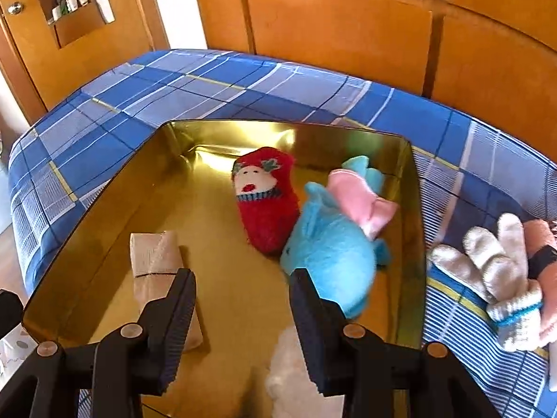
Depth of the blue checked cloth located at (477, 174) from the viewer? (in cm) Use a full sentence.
The camera sees the blue checked cloth located at (477, 174) at a depth of 25.1 cm.
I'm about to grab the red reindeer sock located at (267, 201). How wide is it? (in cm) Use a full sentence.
The red reindeer sock located at (267, 201) is roughly 4.9 cm across.
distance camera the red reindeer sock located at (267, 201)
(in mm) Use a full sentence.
From the viewpoint of this photo, the red reindeer sock located at (267, 201) is 230 mm away.
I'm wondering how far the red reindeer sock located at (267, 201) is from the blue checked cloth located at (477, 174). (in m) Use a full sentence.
The actual distance between the blue checked cloth located at (477, 174) and the red reindeer sock located at (267, 201) is close to 0.252 m.
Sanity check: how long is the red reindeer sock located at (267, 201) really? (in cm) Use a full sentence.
A ruler laid along the red reindeer sock located at (267, 201) would read about 9.3 cm.
